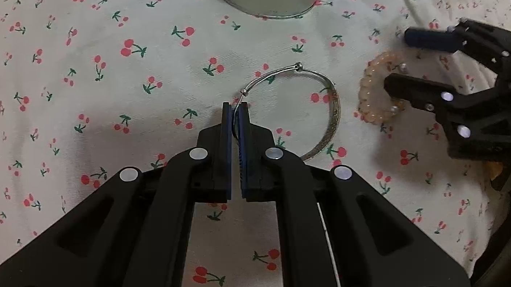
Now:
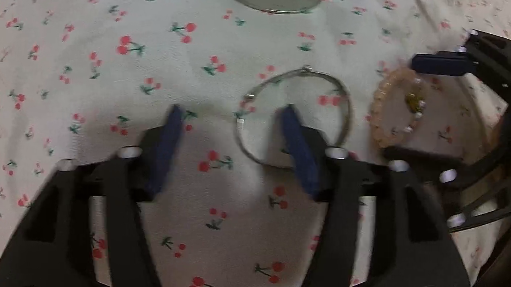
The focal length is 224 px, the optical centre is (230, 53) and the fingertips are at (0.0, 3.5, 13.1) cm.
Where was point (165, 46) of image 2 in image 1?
[165, 49]
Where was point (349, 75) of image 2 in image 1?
[337, 74]
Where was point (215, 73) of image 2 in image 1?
[213, 73]
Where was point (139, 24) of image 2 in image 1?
[141, 29]
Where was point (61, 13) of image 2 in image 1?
[64, 18]
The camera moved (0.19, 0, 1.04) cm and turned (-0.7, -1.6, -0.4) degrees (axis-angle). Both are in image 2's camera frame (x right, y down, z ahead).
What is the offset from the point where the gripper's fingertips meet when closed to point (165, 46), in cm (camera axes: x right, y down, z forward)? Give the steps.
Same point in image 1: (165, 49)
Lens distortion: small
With the camera's turn undone = (165, 49) rotated by (0.7, 1.6, 0.4) degrees = (172, 46)
Shift in x = 172 − 165 = 7 px, too small to triangulate
Depth by eye ≈ 13.3 cm
Right of the camera = (x − centre x) × depth ÷ focal length = (165 − 230) × 13.3 ÷ 224 = -3.9 cm
Down from the camera = (y − centre y) × depth ÷ focal length = (46 − 53) × 13.3 ÷ 224 = -0.4 cm
Offset = (right, down, depth) − fingertips = (-3.9, -0.4, 13.3) − (0.0, 3.5, 13.1) = (-3.9, -3.9, 0.2) cm
Between the fingers? no
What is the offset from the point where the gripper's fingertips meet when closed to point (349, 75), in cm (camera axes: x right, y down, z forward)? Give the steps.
Same point in image 1: (337, 74)
Lens distortion: too large to triangulate
Depth by eye ≈ 12.6 cm
Right of the camera ≈ 7.4 cm
Down from the camera ≈ 1.4 cm
Offset = (right, down, depth) − fingertips = (7.4, 1.4, 12.6) − (0.0, 3.5, 13.1) = (7.4, -2.1, -0.5) cm
Between the fingers? no
